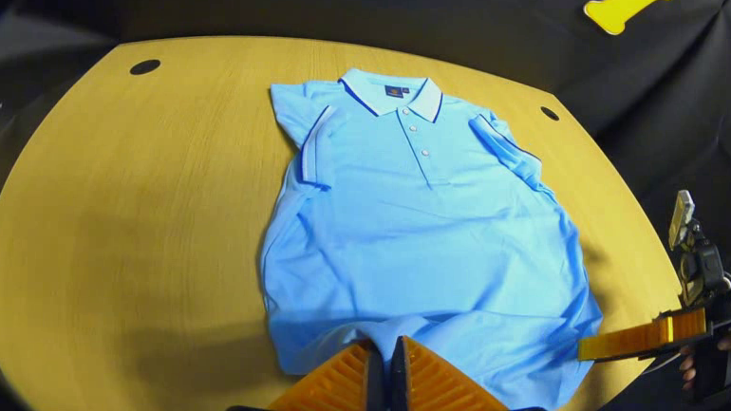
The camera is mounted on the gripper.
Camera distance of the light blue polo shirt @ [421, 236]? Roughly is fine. 29 cm
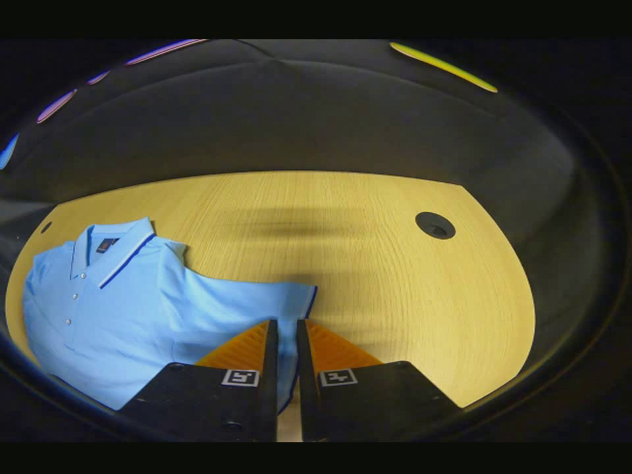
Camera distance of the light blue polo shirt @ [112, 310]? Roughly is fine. 14 cm
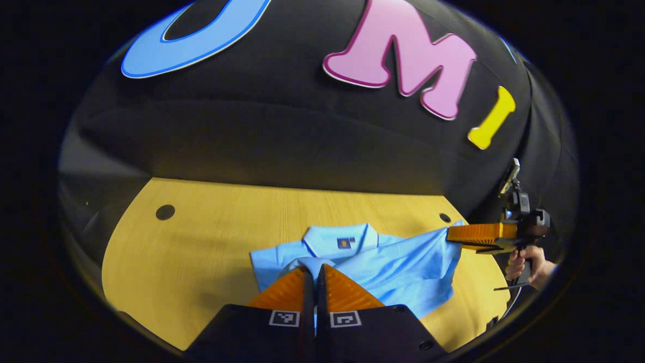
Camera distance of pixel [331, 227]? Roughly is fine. 37 cm
